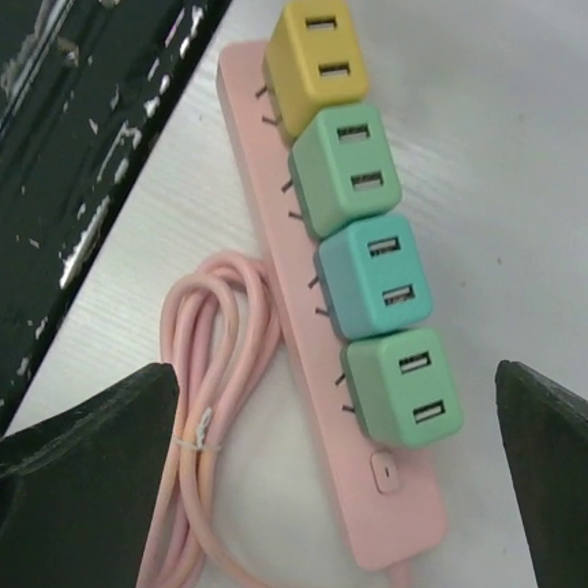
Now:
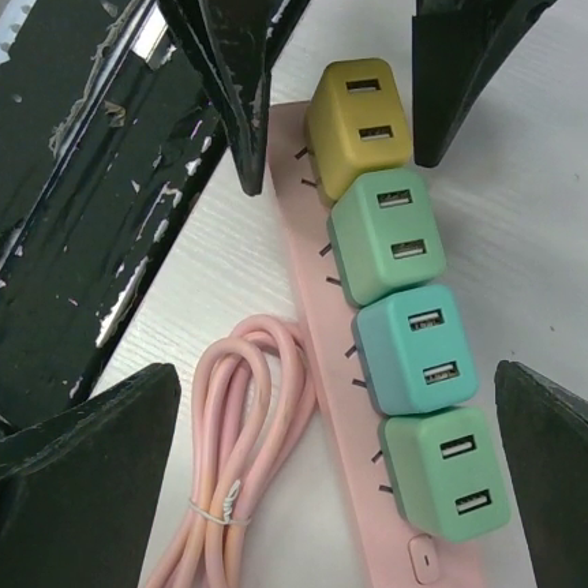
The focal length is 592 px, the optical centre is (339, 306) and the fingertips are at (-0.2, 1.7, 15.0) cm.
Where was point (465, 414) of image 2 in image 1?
[421, 333]
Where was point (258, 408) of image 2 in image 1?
[226, 340]
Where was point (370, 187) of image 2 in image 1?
[330, 122]
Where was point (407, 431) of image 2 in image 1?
[367, 352]
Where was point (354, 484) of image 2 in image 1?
[319, 406]
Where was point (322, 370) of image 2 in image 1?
[287, 300]
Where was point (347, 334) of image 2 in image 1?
[309, 267]
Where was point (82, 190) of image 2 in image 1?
[38, 130]
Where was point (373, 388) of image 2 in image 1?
[335, 315]
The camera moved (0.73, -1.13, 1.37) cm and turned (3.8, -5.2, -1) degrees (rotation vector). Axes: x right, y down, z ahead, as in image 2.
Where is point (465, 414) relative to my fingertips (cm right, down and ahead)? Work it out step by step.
Same point in image 1: (421, 333)
Lens distortion: small
With the camera's turn undone = (421, 333) rotated by (-3.8, 5.2, 1) degrees = (476, 375)
Shift in y = 375 - 414 = -39 px
Pixels from centre = 375 - 306 = 69 px
Depth = (focal length * move down - pixels from centre * move ahead) / shift = (592 * (-1.13) - 69 * 1.37) / (-39) = (-668.96 - 94.53) / (-39) = -763.49 / (-39) = 19.6 cm
Right of the camera = (x - centre x) * depth / focal length = (465 - 339) * 19.6 / 592 = 4.2 cm
Down from the camera = (y - centre y) * depth / focal length = (414 - 306) * 19.6 / 592 = 3.6 cm
Offset = (right, down, depth) - fingertips = (4.2, 3.6, 19.6) - (-0.2, 1.7, 15.0) = (4.4, 1.9, 4.6) cm
Is that point where the fingertips would close? no
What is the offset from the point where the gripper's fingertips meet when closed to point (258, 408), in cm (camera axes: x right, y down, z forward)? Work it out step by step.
Same point in image 1: (226, 340)
Lens distortion: small
With the camera's turn undone = (226, 340) rotated by (-3.8, 5.2, 1) degrees = (279, 377)
Shift in y = 377 - 408 = -31 px
Pixels from centre = 377 - 306 = 71 px
Depth = (focal length * move down - pixels from centre * move ahead) / shift = (592 * (-1.13) - 71 * 1.37) / (-31) = (-668.96 - 97.27) / (-31) = -766.23 / (-31) = 24.7 cm
Right of the camera = (x - centre x) * depth / focal length = (258 - 339) * 24.7 / 592 = -3.4 cm
Down from the camera = (y - centre y) * depth / focal length = (408 - 306) * 24.7 / 592 = 4.3 cm
Offset = (right, down, depth) - fingertips = (-3.4, 4.3, 24.7) - (-0.2, 1.7, 15.0) = (-3.2, 2.6, 9.7) cm
Is that point where the fingertips would close? no
